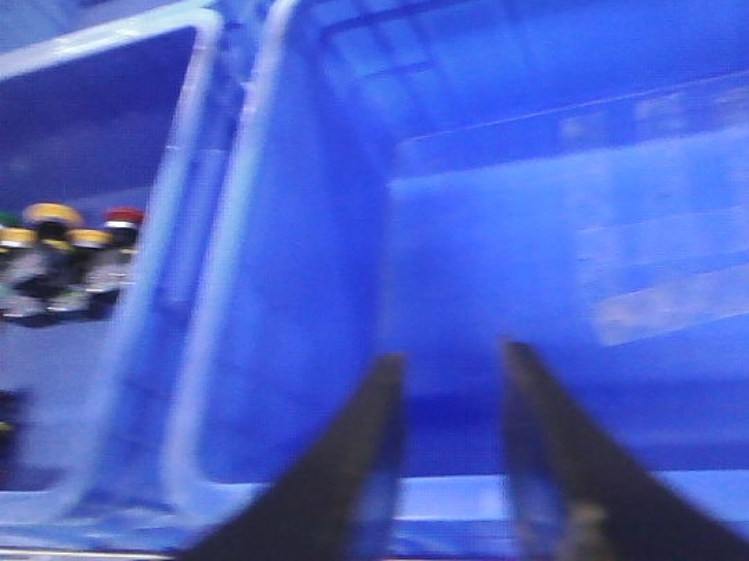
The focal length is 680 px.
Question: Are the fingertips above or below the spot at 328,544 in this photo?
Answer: above

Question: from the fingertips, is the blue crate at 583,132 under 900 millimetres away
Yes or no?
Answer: yes

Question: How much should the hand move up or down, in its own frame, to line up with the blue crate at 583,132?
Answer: down 51 millimetres

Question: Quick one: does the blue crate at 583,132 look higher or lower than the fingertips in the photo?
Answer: higher

